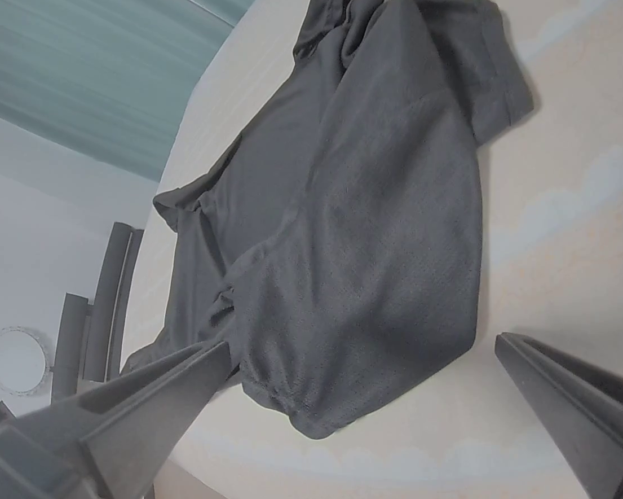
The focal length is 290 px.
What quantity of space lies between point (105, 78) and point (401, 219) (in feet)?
7.191

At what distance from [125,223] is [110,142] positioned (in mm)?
644

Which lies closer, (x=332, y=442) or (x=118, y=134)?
(x=332, y=442)

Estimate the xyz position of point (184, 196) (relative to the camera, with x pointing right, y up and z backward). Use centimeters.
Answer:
(-19.1, 7.4, -41.9)

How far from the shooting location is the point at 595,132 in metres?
0.070

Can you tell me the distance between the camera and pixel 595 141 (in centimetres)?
7.1

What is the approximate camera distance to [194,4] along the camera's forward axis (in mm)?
1144

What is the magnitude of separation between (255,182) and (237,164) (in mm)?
77

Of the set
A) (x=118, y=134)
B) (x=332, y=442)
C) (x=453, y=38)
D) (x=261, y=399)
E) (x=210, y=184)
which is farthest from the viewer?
(x=118, y=134)

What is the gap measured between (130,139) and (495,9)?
249.6cm

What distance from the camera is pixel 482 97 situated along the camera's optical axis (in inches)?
4.26

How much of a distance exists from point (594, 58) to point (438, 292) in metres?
0.122

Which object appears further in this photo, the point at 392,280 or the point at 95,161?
the point at 95,161

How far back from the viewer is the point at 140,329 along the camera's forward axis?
0.642 meters

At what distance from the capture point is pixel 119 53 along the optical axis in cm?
134.2

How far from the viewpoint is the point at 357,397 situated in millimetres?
131

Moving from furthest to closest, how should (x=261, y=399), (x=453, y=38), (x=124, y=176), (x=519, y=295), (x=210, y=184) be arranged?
(x=124, y=176) → (x=210, y=184) → (x=261, y=399) → (x=453, y=38) → (x=519, y=295)

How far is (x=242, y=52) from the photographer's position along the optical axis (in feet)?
2.043

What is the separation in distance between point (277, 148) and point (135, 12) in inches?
66.82

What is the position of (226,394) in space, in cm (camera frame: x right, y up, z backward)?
(-7.4, -12.6, -24.4)

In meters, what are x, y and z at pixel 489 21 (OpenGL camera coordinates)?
(0.088, 0.114, -0.102)

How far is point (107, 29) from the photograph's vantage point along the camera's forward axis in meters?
1.189
